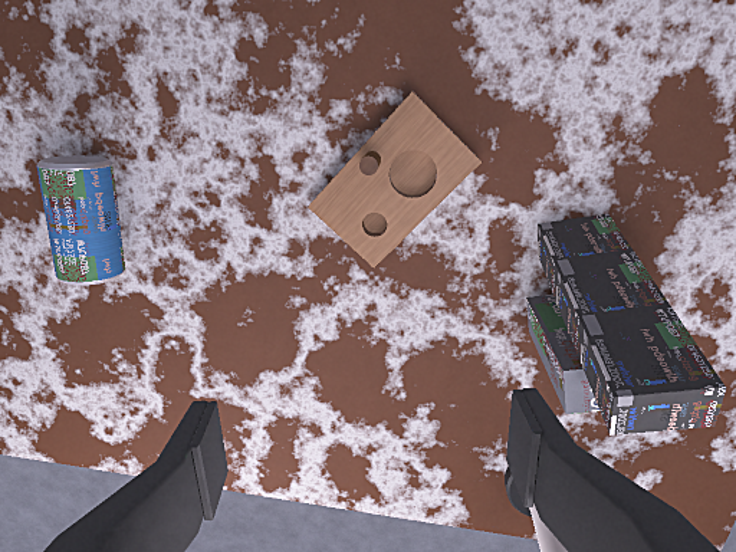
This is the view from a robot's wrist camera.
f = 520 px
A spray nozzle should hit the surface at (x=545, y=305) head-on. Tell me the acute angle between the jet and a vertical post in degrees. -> 90°
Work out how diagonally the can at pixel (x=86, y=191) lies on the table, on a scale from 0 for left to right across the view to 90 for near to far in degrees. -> 87°
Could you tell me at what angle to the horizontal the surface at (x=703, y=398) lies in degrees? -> 16°
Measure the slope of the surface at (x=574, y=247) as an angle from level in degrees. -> 74°
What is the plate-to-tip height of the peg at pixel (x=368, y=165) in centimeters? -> 3.9 cm
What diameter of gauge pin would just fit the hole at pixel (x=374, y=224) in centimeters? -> 2.5 cm
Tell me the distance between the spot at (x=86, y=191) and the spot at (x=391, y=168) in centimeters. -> 29.4 cm
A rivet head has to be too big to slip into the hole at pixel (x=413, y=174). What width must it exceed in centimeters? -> 4.6 cm
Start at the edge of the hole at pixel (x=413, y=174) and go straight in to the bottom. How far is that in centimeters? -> 1.3 cm
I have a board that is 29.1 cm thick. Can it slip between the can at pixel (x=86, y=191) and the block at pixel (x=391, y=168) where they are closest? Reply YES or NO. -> NO
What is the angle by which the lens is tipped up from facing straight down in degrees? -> 21°
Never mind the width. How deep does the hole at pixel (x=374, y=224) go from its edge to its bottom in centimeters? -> 1.4 cm
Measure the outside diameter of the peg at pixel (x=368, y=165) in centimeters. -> 1.7 cm
